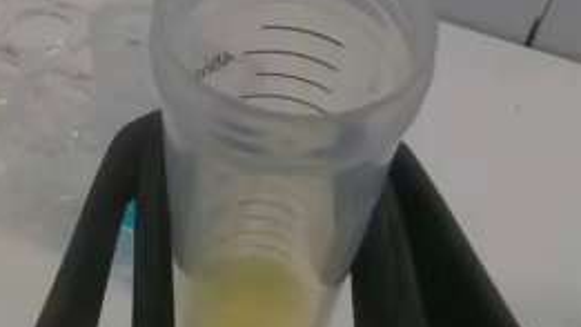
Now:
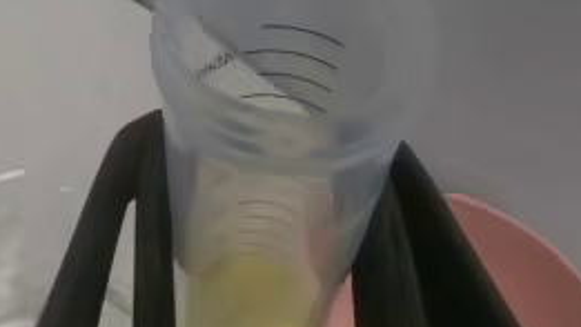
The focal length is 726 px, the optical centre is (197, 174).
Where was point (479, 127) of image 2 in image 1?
out of view
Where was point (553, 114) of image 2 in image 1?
out of view
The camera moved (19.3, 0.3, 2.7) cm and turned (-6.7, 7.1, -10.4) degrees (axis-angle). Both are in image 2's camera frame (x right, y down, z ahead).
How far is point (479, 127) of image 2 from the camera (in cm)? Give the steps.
Same point in image 1: out of view, so can't triangulate
Estimated depth ≈ 35.1 cm
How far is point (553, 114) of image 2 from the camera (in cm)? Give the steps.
Same point in image 1: out of view, so can't triangulate
Estimated depth ≈ 32.6 cm
